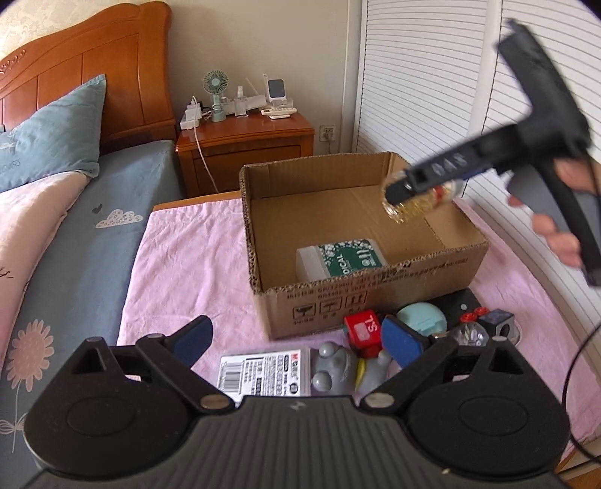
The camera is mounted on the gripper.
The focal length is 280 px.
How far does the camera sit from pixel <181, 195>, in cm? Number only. 89.8
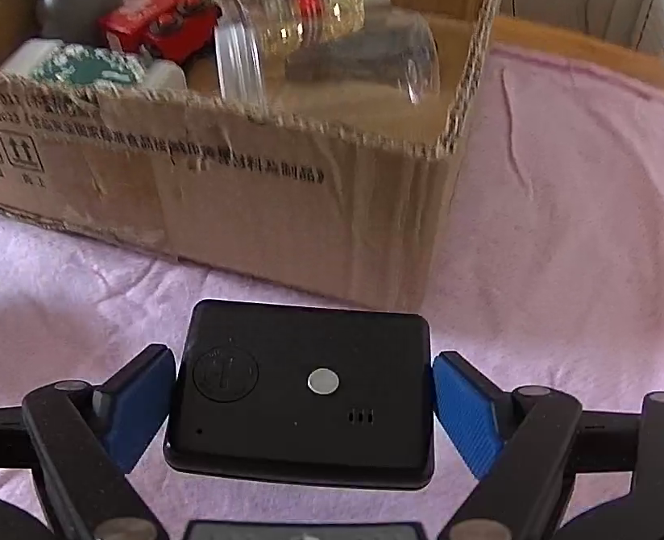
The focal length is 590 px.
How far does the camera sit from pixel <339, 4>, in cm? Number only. 30.2
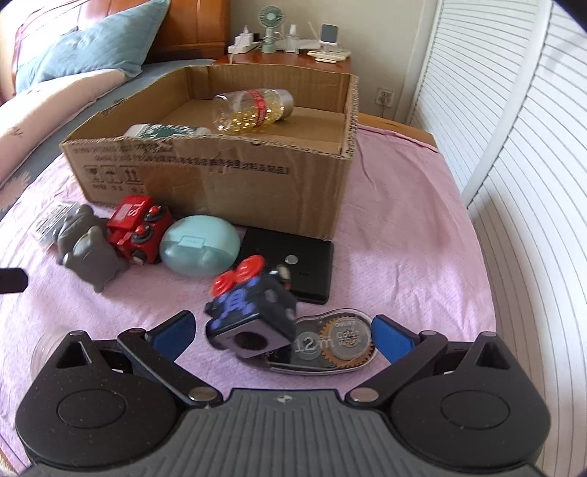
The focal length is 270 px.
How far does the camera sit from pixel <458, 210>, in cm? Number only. 24.8
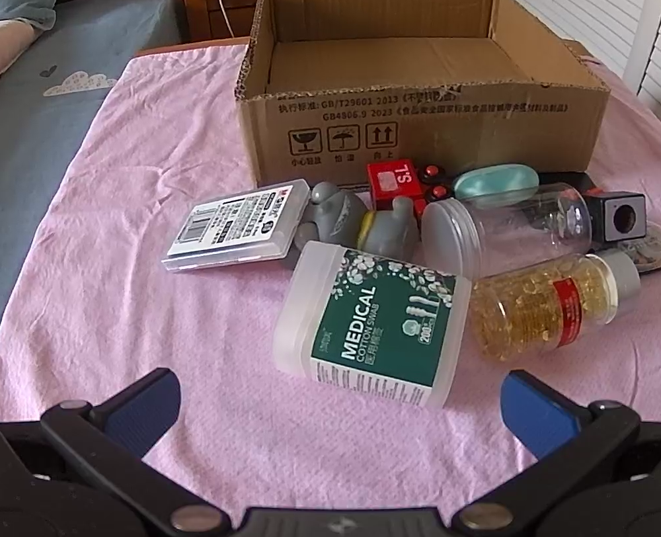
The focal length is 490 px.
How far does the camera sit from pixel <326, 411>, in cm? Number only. 23.2
